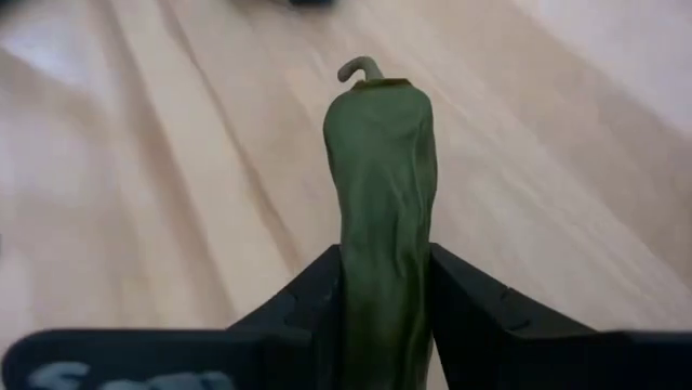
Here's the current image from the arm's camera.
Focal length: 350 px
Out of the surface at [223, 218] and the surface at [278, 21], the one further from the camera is the surface at [278, 21].
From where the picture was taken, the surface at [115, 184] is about 10 inches away.
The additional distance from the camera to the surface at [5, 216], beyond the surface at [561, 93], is 4 inches.
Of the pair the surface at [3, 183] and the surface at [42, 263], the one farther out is the surface at [3, 183].
